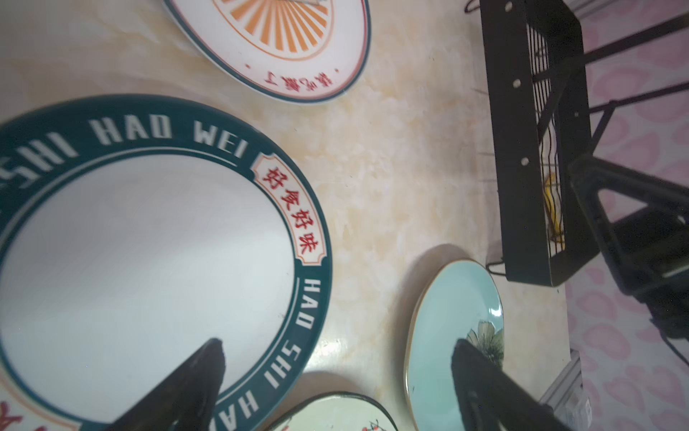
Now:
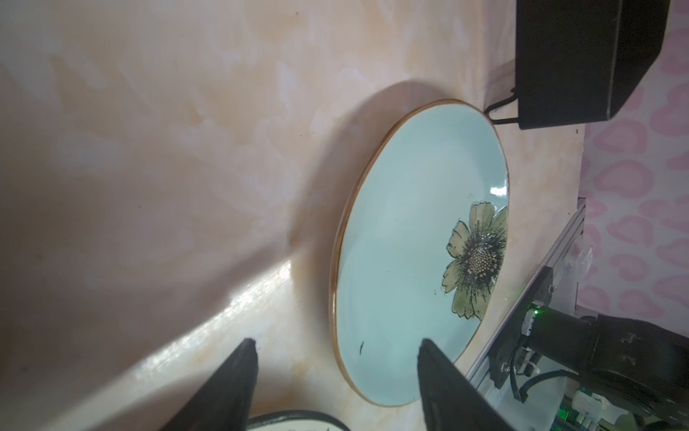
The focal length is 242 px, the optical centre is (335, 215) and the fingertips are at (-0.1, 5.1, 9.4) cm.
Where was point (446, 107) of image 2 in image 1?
[463, 262]
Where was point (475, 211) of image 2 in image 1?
[481, 327]
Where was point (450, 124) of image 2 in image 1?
[466, 270]
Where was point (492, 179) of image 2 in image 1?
[491, 307]
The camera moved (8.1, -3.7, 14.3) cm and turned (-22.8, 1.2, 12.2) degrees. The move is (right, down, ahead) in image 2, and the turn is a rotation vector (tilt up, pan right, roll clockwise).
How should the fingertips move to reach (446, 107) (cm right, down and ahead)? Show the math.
Match in image 1: (463, 262)
Lens distortion: small, but non-square pixels can throw off triangulation
Estimated depth ≈ 14.7 cm
Right of the camera ≈ 6.8 cm
Down from the camera ≈ -6.1 cm
Offset = (right, down, depth) - fingertips = (6.8, -6.1, 14.7) - (-0.1, 5.1, 9.4) = (6.9, -11.2, 5.3) cm
Between the fingers? no
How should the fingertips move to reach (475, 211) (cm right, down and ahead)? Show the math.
Match in image 1: (481, 327)
Lens distortion: small, but non-square pixels can throw off triangulation
Estimated depth ≈ 21.0 cm
Right of the camera = (x - centre x) × depth / focal length = (475 - 335) × 21.0 / 242 = 12.1 cm
Down from the camera = (y - centre y) × depth / focal length = (211 - 215) × 21.0 / 242 = -0.3 cm
Offset = (right, down, depth) - fingertips = (12.1, -0.3, 21.0) - (-0.1, 5.1, 9.4) = (12.2, -5.4, 11.6) cm
Between the fingers? no
